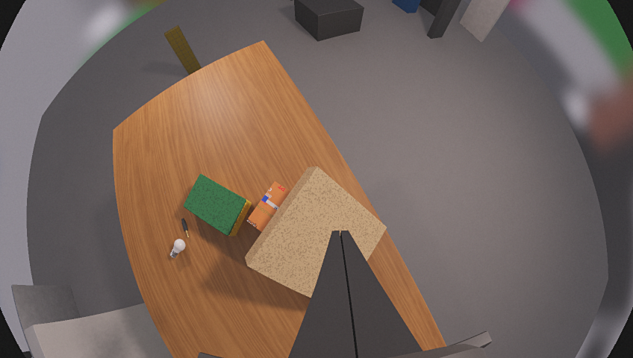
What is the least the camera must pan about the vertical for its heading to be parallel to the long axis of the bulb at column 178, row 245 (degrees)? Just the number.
34
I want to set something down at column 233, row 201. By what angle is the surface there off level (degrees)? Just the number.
0
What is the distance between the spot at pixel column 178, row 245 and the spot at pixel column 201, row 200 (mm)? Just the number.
102
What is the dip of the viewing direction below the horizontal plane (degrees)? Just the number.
74
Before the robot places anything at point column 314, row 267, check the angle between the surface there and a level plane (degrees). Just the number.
29
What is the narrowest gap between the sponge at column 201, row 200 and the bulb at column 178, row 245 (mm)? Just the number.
61
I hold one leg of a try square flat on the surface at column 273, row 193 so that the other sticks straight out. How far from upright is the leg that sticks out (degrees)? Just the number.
0
